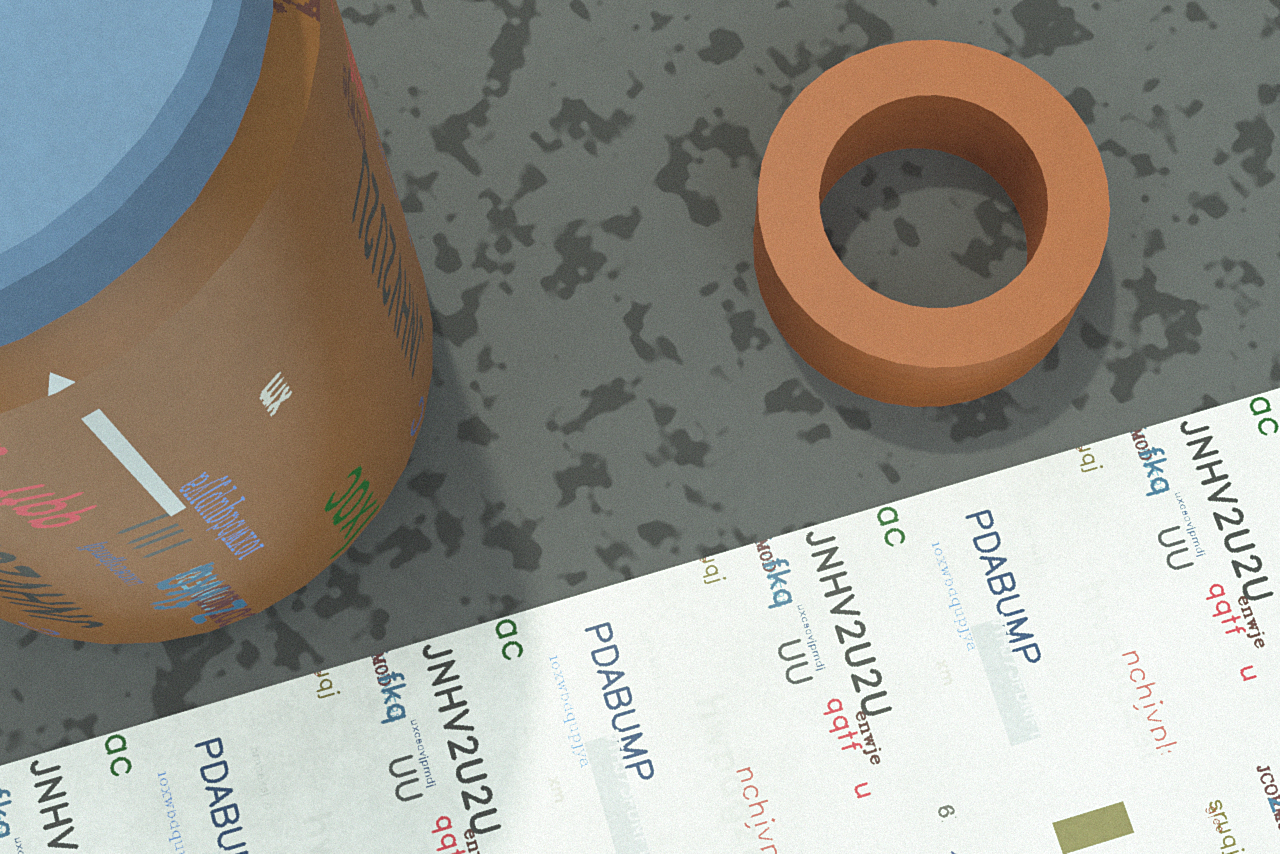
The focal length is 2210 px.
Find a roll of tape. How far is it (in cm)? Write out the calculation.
Location: (968, 125)
Edges: (842, 386), (1006, 57)
Size in the image = sqrt((1006 - 842)^2 + (386 - 57)^2) = 368 px
Physical size: about 5.2 cm
Distance from the camera = focal length * physical size / size in the image = 2210 * 5.2 / 368 = 31.2 cm
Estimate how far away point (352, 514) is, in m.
0.30
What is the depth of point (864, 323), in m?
0.30
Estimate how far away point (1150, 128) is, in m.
0.33
